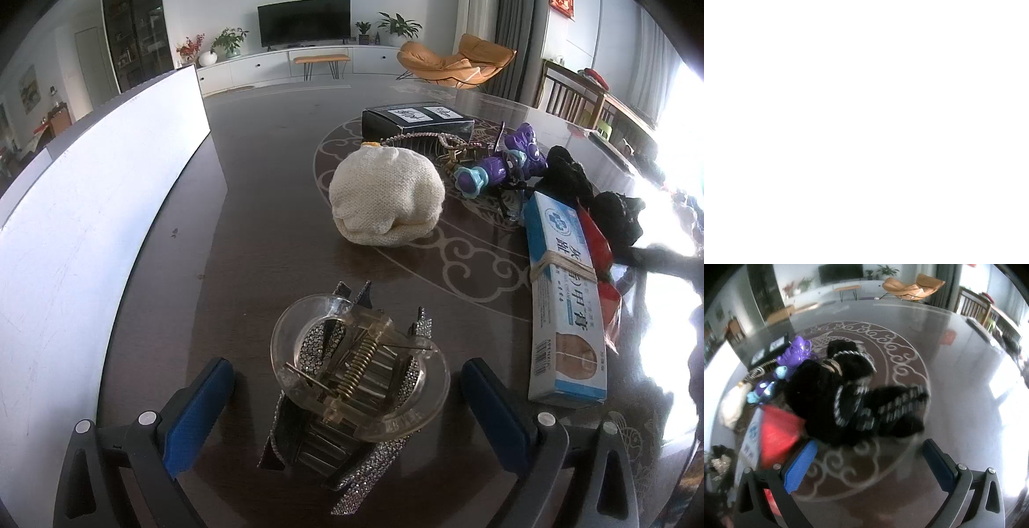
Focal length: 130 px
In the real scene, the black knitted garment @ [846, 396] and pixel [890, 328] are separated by 18.8 cm, point to point.
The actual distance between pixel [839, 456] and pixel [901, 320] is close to 28.1 cm.
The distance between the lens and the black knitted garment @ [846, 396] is 9.4 cm.
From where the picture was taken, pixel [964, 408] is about 12.0 cm away.
